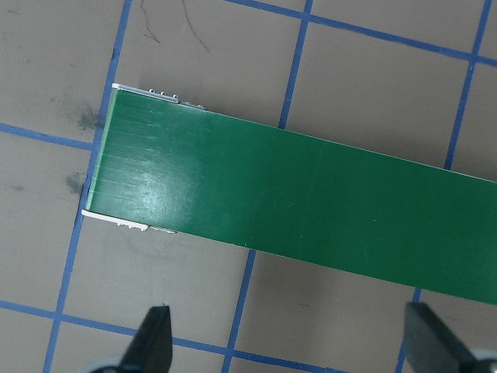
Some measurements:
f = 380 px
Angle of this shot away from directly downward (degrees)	3
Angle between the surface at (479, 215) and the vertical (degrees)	89
